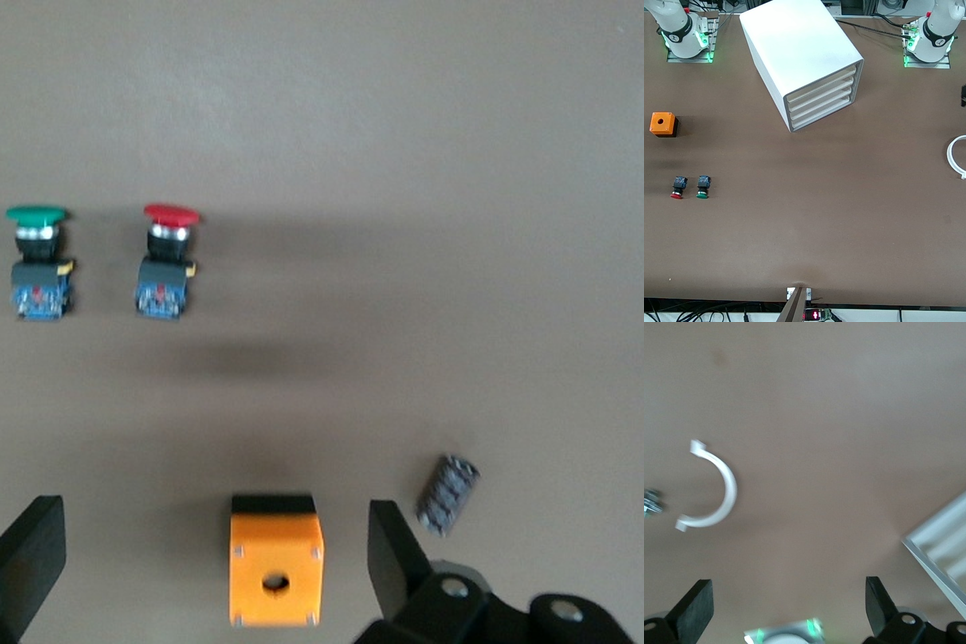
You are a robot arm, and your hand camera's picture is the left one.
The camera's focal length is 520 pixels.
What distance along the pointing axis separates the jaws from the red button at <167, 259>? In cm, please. 21.4 cm
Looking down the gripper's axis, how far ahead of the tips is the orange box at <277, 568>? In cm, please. 21.9 cm
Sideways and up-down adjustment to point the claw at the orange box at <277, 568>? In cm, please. 2.9 cm right, 15.5 cm down
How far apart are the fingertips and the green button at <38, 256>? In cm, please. 26.3 cm
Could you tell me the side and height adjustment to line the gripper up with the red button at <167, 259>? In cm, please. 5.0 cm left, 8.1 cm up
